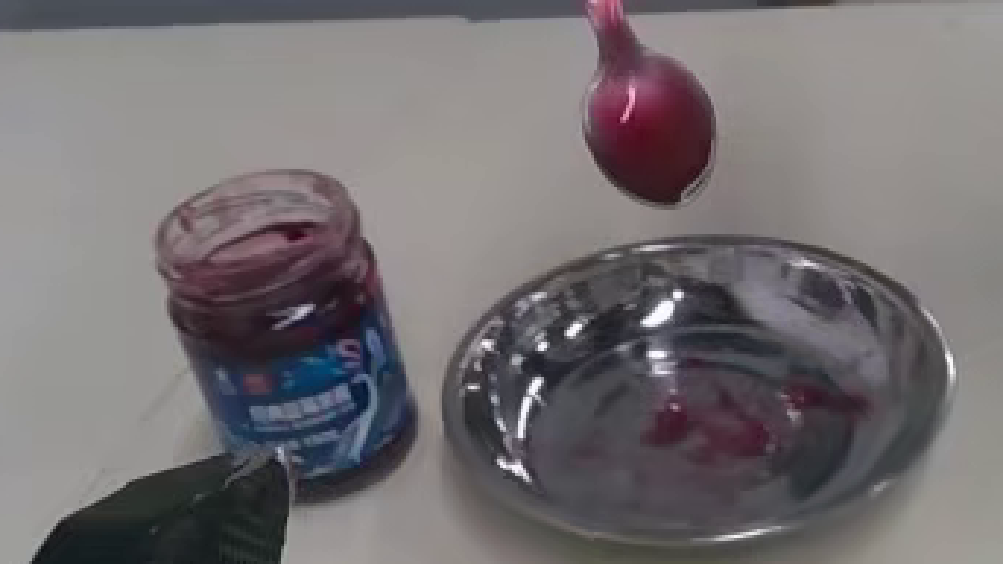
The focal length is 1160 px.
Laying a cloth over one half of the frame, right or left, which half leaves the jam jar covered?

left

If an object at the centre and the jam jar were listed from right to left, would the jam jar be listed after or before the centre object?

after

